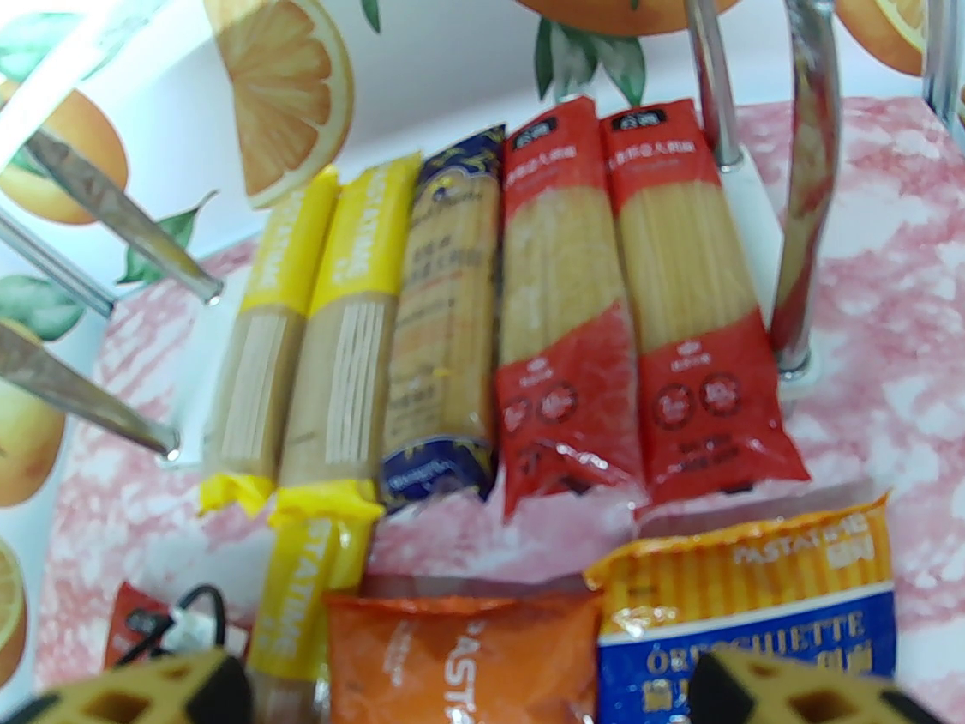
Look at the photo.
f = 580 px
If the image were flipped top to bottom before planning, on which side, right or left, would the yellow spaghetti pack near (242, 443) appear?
left
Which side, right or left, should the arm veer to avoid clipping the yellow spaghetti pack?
right
